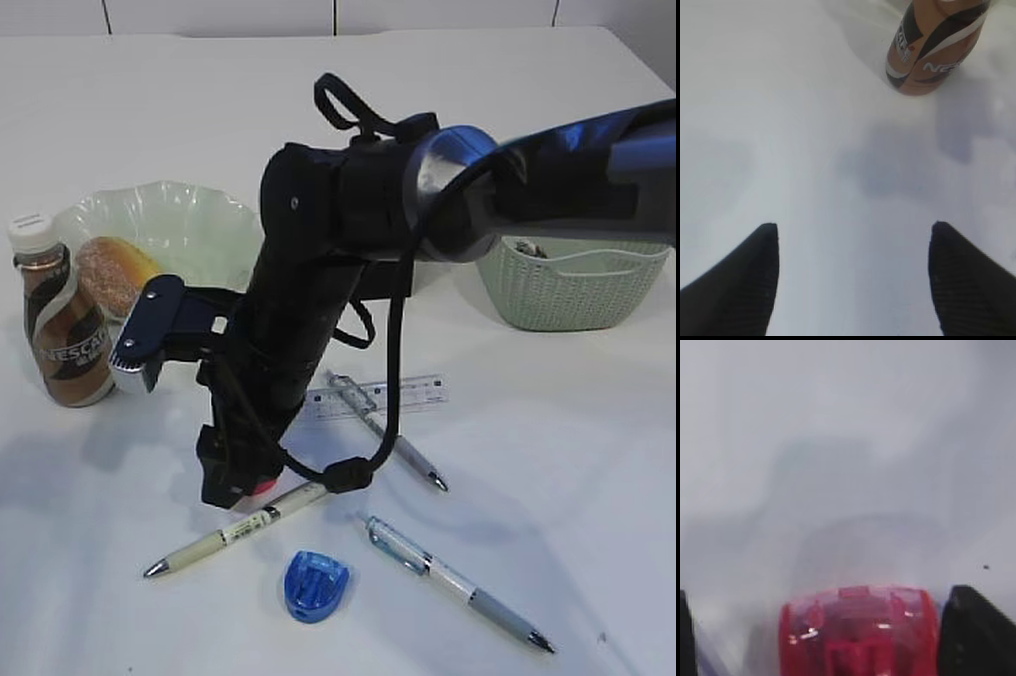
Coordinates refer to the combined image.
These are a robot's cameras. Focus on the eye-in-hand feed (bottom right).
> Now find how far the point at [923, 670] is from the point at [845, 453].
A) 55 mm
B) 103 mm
A
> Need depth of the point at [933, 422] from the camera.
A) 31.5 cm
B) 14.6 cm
B
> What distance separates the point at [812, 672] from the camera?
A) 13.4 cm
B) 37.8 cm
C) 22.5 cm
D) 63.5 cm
A
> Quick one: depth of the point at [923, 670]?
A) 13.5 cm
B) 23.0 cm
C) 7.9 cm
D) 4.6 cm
A
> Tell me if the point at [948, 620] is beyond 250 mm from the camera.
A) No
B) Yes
A
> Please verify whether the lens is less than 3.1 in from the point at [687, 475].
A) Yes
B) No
B
